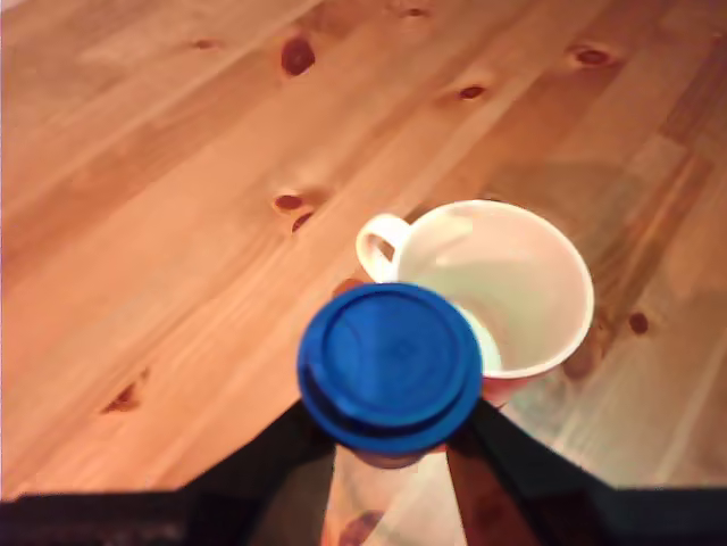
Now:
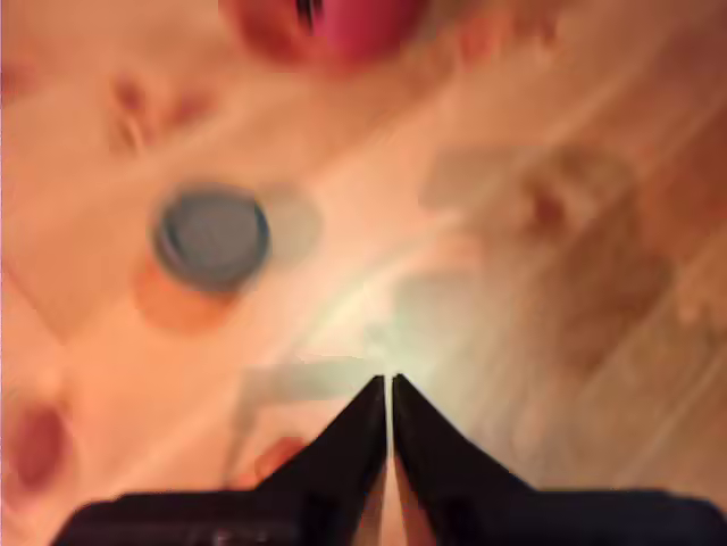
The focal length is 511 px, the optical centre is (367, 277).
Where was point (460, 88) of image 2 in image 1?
[575, 418]
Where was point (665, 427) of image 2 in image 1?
out of view
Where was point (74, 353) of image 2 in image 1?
out of view
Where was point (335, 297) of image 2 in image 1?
out of view
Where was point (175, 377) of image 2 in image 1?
out of view
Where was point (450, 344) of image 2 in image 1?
out of view
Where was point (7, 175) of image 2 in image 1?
out of view
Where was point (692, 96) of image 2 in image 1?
out of view
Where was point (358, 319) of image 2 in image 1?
out of view
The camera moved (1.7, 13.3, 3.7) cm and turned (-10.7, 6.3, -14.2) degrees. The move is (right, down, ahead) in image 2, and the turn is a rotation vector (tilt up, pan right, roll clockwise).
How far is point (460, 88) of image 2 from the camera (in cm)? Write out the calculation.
Match in image 1: (575, 418)
Lens distortion: small
With the camera's turn undone = (575, 418) rotated by (10.7, -6.3, 14.2) degrees = (480, 353)
Shift in y = 353 - 88 = 265 px
Pixels from centre = 353 - 277 = 76 px
Depth = (focal length * move down - pixels from centre * move ahead) / shift = (511 * 13.3 - 76 * 3.7) / 265 = (6796.3 - 281.2) / 265 = 6515.1 / 265 = 24.6 cm
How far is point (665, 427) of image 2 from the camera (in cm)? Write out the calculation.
Match in image 1: out of view, so can't triangulate
Estimated depth ≈ 22.0 cm
